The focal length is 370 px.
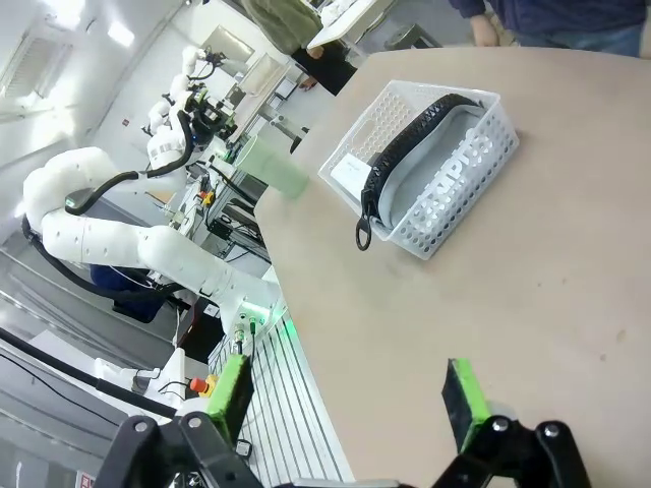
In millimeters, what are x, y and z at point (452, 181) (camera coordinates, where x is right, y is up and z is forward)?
(147, 82, 388)

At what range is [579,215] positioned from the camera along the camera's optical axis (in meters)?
0.286

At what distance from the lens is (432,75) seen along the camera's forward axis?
26.06 inches

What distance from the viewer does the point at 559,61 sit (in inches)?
14.43

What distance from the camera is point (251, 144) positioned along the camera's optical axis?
31.81 inches

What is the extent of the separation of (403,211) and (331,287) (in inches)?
9.75

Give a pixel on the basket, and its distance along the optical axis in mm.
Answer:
(492, 130), 364 mm

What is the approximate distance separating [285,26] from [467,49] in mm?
1439

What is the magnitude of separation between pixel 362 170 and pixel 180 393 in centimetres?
81.5

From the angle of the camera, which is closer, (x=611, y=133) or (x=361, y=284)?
(x=611, y=133)

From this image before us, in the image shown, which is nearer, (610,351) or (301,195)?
(610,351)

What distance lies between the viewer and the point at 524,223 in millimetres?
344

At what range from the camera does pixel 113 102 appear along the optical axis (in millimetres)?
3750

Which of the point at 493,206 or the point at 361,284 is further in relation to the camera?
the point at 361,284

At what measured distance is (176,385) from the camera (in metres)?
0.992

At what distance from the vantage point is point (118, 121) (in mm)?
3866

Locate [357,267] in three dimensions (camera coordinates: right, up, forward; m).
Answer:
(0.061, -0.019, 0.593)

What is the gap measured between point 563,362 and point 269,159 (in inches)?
28.50
